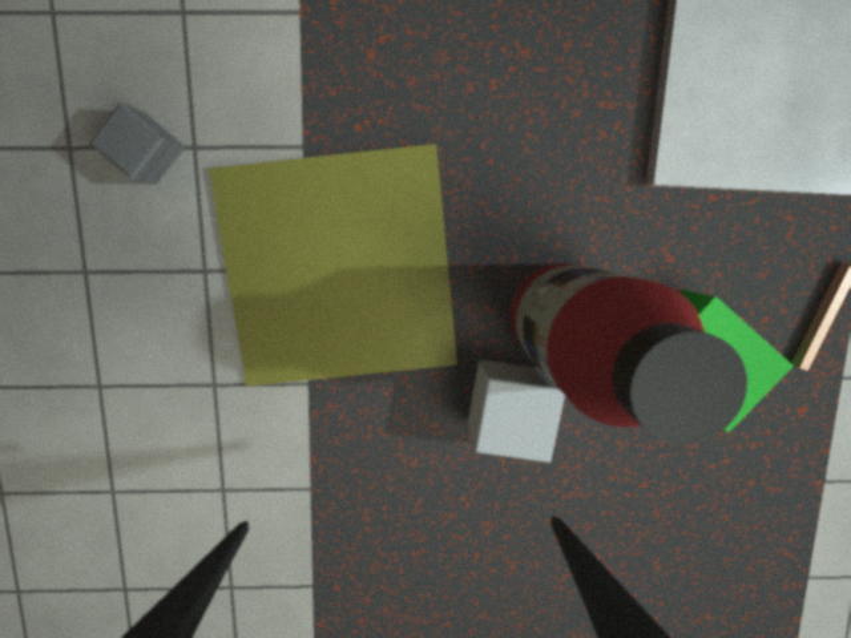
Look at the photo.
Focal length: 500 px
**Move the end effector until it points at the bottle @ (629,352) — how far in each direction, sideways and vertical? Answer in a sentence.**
In the wrist camera view, aligning the jaws with the bottle @ (629,352) takes a move of 0.062 m to the right and 0.058 m up.

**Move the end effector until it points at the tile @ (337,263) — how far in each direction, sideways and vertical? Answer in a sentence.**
In the wrist camera view, aligning the jaws with the tile @ (337,263) takes a move of 0.032 m to the left and 0.073 m up.

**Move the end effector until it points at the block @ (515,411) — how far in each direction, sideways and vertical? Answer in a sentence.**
In the wrist camera view, aligning the jaws with the block @ (515,411) takes a move of 0.047 m to the right and 0.012 m up.

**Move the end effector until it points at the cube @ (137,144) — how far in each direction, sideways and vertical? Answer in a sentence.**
In the wrist camera view, aligning the jaws with the cube @ (137,144) takes a move of 0.109 m to the left and 0.123 m up.

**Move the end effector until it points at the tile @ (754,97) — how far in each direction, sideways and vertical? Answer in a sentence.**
In the wrist camera view, aligning the jaws with the tile @ (754,97) takes a move of 0.152 m to the right and 0.145 m up.

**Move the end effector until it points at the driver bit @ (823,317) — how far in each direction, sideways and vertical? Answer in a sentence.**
In the wrist camera view, aligning the jaws with the driver bit @ (823,317) takes a move of 0.198 m to the right and 0.048 m up.

